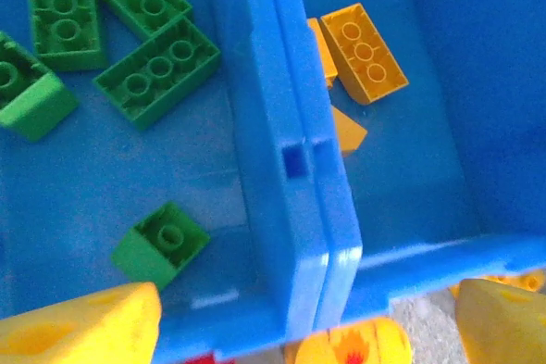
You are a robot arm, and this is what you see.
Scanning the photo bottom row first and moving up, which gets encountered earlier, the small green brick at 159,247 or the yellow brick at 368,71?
the small green brick

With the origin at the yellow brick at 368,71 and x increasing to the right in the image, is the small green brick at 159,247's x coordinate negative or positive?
negative

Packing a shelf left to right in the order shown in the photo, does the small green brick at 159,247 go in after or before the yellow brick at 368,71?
before

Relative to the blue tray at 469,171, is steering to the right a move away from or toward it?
toward

